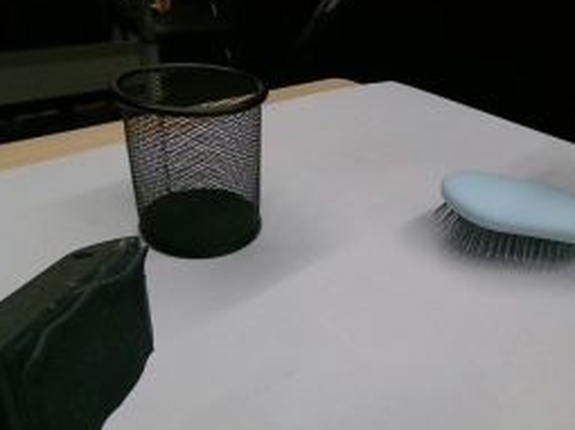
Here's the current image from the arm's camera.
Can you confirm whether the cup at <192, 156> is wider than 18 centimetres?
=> No
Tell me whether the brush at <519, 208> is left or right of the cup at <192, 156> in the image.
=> Right
